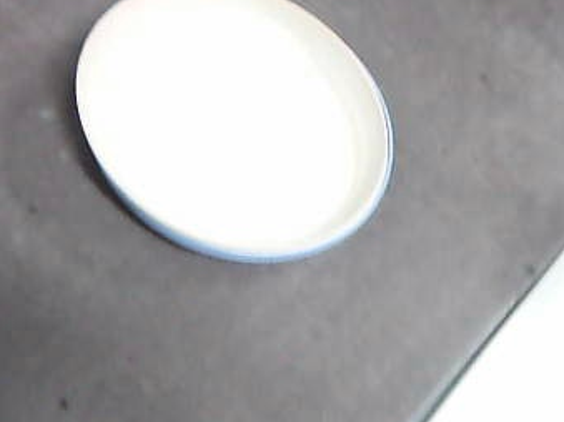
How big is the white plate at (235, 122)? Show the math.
Real span ≈ 20.8 cm
Opposite edges: (116, 3), (346, 233)
Span in pixels = √((346 − 116)² + (233 − 3)²) = 325 px
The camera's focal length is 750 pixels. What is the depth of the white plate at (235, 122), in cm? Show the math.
Distance = focal length × real span / span in pixels = 750 × 20.8 / 325 = 48.0 cm
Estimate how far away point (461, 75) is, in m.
0.582
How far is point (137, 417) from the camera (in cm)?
42.7
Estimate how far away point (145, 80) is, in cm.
49.8
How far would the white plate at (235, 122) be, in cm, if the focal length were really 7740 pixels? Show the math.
Distance = focal length × real span / span in pixels = 7740 × 20.8 / 325 = 495.4 cm
